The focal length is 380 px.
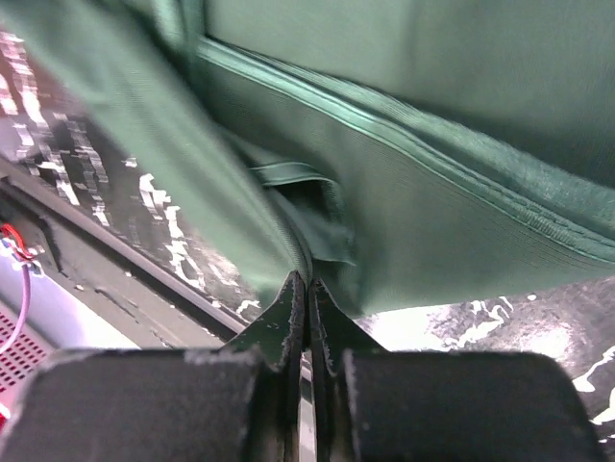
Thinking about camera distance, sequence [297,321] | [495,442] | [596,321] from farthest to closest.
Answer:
[596,321] > [297,321] > [495,442]

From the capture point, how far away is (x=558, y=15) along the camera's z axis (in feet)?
0.297

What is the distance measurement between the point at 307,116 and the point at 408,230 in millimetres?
58

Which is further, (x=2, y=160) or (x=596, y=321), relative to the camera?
(x=2, y=160)

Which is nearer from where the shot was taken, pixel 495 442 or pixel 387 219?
pixel 495 442

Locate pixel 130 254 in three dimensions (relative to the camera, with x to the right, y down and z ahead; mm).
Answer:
(-141, 15, 291)

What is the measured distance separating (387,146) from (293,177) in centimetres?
3.9

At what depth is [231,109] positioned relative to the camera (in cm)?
15.9

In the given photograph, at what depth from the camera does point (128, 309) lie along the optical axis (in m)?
0.347

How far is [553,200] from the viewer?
11.1cm

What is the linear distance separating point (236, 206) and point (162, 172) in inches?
1.62

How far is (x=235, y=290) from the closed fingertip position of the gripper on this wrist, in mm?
99

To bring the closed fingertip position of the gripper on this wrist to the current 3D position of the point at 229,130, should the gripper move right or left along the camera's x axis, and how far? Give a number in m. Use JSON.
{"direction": "left", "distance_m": 0.034}

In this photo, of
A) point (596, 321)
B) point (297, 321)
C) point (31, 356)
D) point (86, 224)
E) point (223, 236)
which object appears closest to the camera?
point (297, 321)

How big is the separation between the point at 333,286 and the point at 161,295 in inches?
7.39

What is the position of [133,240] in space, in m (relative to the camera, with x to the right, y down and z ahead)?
(-0.131, 0.004, 0.276)

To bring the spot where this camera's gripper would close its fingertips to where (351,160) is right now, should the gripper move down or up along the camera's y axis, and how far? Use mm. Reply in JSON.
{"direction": "up", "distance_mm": 47}

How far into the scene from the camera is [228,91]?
0.511 feet

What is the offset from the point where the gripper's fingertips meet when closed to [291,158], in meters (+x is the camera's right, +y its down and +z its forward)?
(-0.006, -0.051, 0.007)

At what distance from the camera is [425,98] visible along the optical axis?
0.117 meters

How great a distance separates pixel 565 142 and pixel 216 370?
0.113m

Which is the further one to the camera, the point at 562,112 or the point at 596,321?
the point at 596,321

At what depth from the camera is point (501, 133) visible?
0.364 ft

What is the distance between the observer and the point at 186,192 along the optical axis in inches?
6.77

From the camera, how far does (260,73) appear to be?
0.468 feet

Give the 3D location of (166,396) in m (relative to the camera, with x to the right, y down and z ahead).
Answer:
(-0.012, 0.013, 0.031)

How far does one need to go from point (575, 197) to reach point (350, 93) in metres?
0.076
